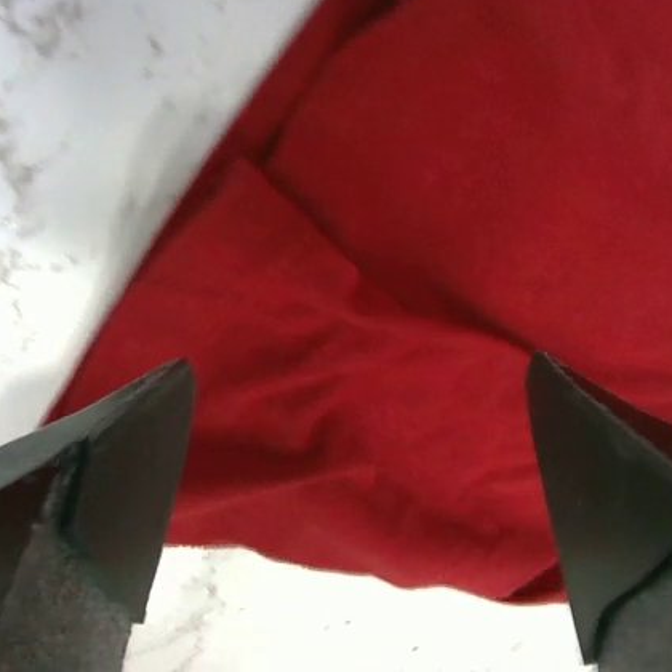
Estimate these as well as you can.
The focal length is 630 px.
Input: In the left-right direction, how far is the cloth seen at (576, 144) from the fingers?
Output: Right 6.7cm
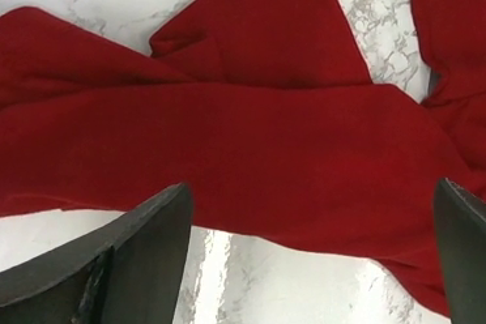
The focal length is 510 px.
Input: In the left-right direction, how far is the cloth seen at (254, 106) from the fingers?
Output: Left 3.4cm
